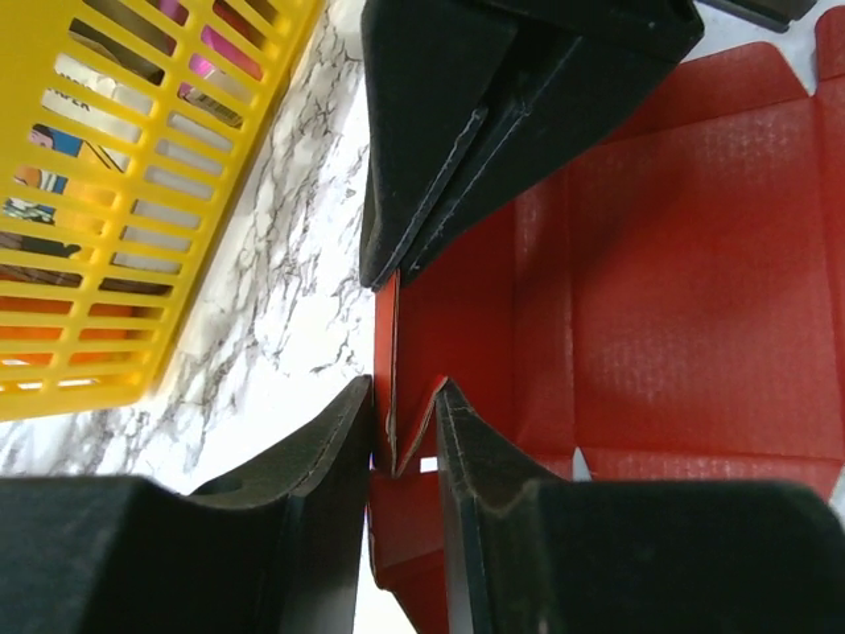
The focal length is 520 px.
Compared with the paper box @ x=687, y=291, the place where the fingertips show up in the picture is lower.
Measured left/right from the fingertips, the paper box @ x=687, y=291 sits 95 millimetres right.
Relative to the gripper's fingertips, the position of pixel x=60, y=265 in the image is higher.
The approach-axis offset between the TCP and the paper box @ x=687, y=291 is 39 millimetres.
